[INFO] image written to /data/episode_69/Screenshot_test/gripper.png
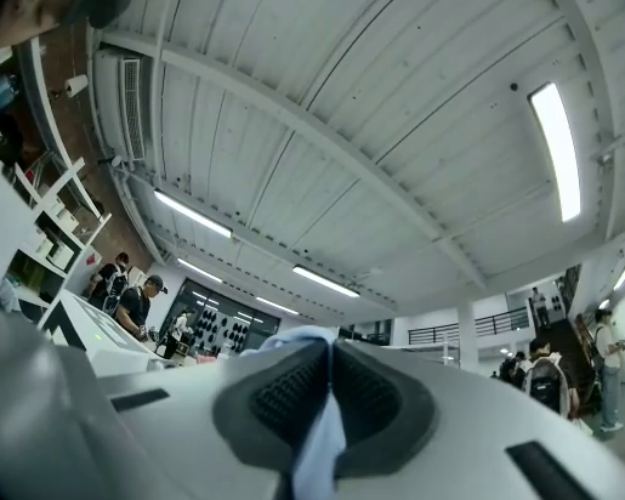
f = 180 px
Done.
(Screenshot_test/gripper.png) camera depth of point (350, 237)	238 cm
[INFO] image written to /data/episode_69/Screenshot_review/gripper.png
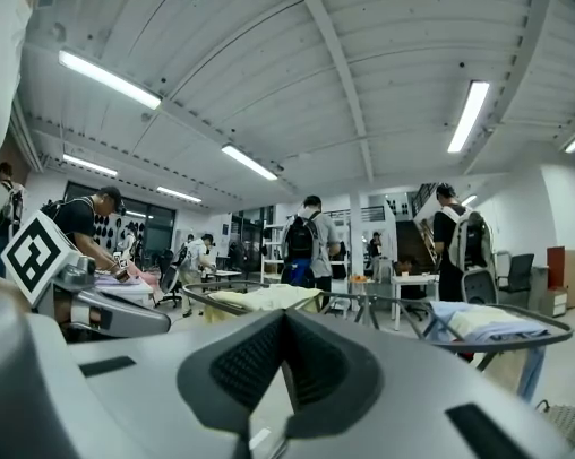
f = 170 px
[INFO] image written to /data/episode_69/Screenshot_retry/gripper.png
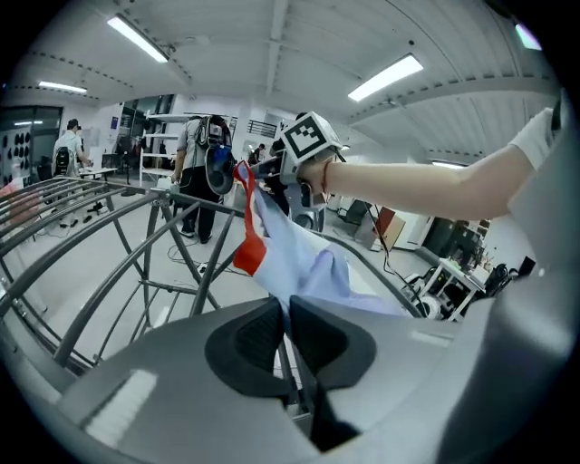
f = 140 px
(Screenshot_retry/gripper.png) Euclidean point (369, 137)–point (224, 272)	437 cm
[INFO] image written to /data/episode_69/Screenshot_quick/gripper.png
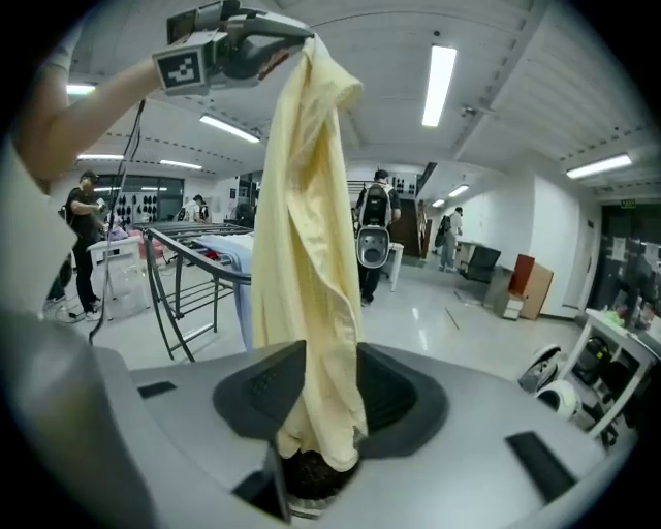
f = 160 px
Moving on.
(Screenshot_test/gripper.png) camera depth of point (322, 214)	217 cm
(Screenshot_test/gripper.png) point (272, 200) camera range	221 cm
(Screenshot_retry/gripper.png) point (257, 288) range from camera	122 cm
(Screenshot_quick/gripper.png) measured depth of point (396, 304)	203 cm
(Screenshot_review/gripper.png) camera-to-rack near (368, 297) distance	68 cm
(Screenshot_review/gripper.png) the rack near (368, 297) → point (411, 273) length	272 cm
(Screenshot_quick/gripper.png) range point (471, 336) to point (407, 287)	145 cm
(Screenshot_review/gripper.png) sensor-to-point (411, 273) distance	261 cm
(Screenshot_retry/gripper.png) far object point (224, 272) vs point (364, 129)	point (364, 129)
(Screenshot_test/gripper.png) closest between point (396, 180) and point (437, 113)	point (437, 113)
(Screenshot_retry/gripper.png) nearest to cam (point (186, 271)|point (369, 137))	point (186, 271)
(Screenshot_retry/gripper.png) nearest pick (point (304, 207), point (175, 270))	point (304, 207)
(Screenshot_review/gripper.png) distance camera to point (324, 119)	205 cm
